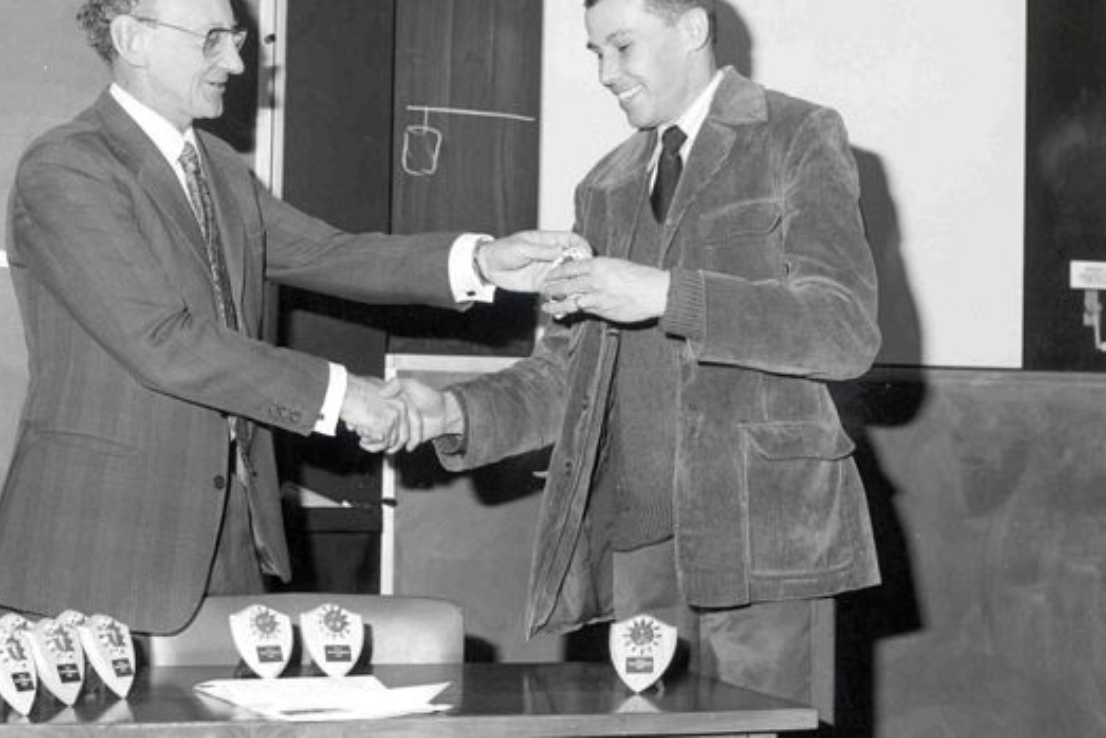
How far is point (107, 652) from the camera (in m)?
1.987
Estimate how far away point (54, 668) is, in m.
1.915
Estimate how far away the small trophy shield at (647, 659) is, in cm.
214.5
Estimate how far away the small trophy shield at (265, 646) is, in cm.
211.3
